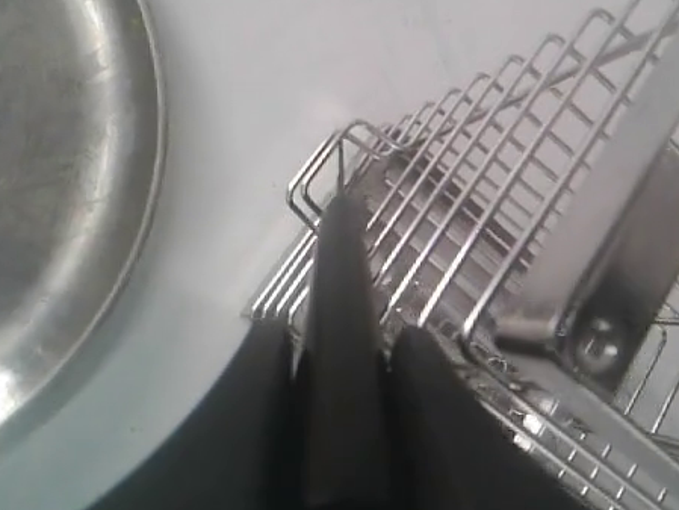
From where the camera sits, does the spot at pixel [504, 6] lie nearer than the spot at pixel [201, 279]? No.
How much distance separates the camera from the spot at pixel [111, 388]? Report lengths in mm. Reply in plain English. 280 mm or so.
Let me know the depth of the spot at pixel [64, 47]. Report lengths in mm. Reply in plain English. 276 mm from the camera.
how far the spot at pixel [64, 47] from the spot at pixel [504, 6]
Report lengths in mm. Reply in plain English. About 199 mm, straight-line.
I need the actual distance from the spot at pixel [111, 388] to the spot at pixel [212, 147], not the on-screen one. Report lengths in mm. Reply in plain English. My estimate is 99 mm.
